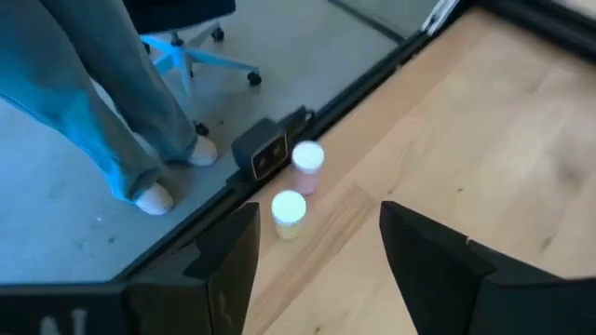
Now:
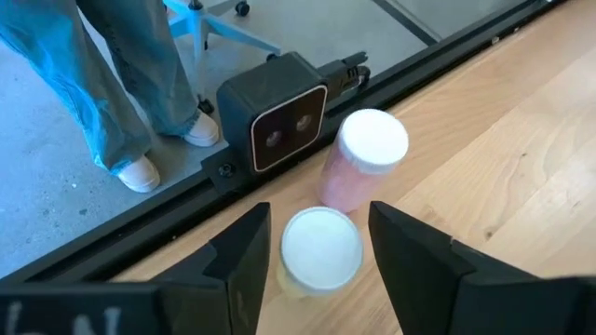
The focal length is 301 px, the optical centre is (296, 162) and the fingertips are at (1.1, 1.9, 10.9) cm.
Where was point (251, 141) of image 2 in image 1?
[252, 166]
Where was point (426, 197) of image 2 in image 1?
[354, 179]
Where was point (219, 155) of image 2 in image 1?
[235, 175]
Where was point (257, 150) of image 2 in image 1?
[255, 169]
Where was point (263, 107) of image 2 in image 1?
[254, 149]
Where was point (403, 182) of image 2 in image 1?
[339, 173]
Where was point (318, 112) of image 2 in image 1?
[283, 145]
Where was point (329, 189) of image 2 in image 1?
[295, 182]
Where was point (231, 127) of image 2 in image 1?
[240, 161]
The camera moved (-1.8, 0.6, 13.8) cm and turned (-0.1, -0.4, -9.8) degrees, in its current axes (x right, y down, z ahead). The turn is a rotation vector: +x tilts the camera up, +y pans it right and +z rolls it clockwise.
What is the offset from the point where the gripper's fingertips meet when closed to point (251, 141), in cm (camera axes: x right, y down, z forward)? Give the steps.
Match in image 1: (252, 166)
Lens distortion: small
Without the rotation = (252, 166) rotated by (0.1, 0.4, 9.8) degrees = (254, 158)
Parallax in y = 158 − 141 = 17 px
Pixels from centre = 158 − 162 = -4 px
Depth = (focal length × move down − pixels from centre × move ahead) ÷ parallax = (301 × 0.6 − (-4) × 13.8) ÷ 17 = (180.6 − (-55.2)) ÷ 17 = 235.8 ÷ 17 = 13.9 cm
Right of the camera = (x − centre x) × depth ÷ focal length = (251 − 296) × 13.9 ÷ 301 = -2.1 cm
Down from the camera = (y − centre y) × depth ÷ focal length = (141 − 162) × 13.9 ÷ 301 = -1.0 cm
From the fingertips = (right, down, depth) − fingertips = (-2.1, -1.0, 13.9) − (1.1, 1.9, 10.9) = (-3.2, -2.9, 3.0) cm
Is that point where the fingertips would close? no
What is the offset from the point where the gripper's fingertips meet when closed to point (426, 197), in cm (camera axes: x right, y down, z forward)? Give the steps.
Match in image 1: (354, 179)
Lens distortion: small
Without the rotation = (354, 179) rotated by (0.1, 0.4, 9.8) degrees = (352, 188)
Parallax in x = 352 − 426 = -74 px
Pixels from centre = 352 − 296 = 56 px
Depth = (focal length × move right − pixels from centre × move ahead) ÷ parallax = (301 × (-1.8) − 56 × 13.8) ÷ (-74) = (-541.8 − 772.8) ÷ (-74) = -1314.6 ÷ (-74) = 17.8 cm
Right of the camera = (x − centre x) × depth ÷ focal length = (426 − 296) × 17.8 ÷ 301 = 7.7 cm
Down from the camera = (y − centre y) × depth ÷ focal length = (197 − 162) × 17.8 ÷ 301 = 2.1 cm
From the fingertips = (right, down, depth) − fingertips = (7.7, 2.1, 17.8) − (1.1, 1.9, 10.9) = (6.6, 0.2, 6.9) cm
Is that point where the fingertips would close? no
